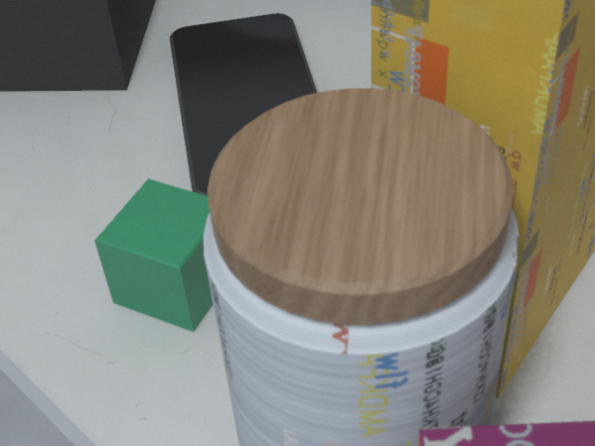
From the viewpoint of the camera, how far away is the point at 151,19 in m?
0.548

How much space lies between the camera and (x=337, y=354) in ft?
0.729

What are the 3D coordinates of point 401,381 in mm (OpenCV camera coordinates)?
(26, 40, 230)

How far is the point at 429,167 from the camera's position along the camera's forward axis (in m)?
0.238

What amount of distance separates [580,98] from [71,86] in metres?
0.306

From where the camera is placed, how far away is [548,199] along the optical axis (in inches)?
11.40

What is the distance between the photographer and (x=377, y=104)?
0.848 ft

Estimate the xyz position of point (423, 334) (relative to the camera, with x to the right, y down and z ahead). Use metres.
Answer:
(0.030, 0.027, 0.222)

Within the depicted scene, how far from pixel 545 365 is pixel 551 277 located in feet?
0.123

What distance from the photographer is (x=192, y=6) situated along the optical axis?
556 millimetres

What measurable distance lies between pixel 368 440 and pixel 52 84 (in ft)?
1.054

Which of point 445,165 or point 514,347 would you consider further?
point 514,347

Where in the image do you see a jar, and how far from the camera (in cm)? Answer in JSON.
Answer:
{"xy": [360, 269], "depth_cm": 21.4}

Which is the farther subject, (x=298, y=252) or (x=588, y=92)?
(x=588, y=92)

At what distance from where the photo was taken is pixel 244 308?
0.761 feet

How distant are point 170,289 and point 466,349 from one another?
158 mm

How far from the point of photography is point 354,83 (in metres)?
0.492

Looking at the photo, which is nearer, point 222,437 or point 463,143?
point 463,143
